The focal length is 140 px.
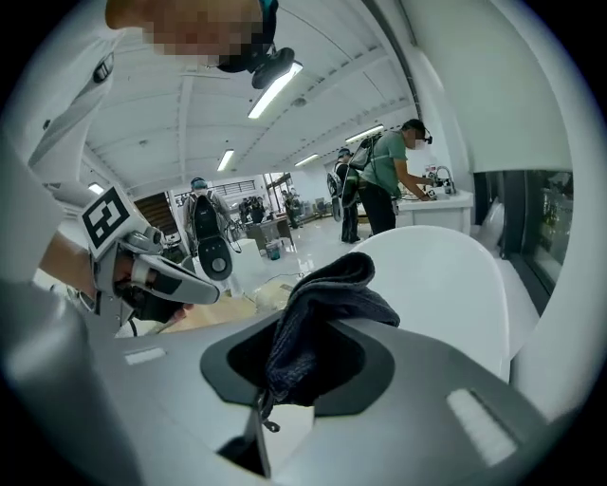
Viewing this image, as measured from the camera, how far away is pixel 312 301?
0.091 metres

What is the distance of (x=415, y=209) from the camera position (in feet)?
2.778

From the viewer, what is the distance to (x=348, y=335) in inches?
2.74

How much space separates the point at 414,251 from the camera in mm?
687

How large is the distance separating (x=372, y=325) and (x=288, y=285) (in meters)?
0.902

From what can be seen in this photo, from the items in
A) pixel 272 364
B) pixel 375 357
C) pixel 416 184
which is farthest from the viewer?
pixel 416 184

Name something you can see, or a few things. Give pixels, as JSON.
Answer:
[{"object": "bathtub", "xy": [446, 284]}, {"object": "cloth", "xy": [332, 284]}]

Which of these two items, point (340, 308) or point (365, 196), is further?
point (365, 196)

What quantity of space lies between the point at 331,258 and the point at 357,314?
223.4cm

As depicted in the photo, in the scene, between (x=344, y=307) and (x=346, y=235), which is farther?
(x=346, y=235)

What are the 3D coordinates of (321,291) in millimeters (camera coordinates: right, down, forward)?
(12, 34, 93)

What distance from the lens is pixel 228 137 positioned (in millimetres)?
2522

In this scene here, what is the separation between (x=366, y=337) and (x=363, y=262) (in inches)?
2.01

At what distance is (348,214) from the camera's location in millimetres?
2469

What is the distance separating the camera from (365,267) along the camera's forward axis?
0.099 m

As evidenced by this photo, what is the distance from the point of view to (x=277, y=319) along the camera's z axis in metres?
0.085

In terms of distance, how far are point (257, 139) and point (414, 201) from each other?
144.78 inches

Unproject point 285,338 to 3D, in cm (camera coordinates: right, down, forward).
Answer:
(-1.1, 5.9, 7.8)
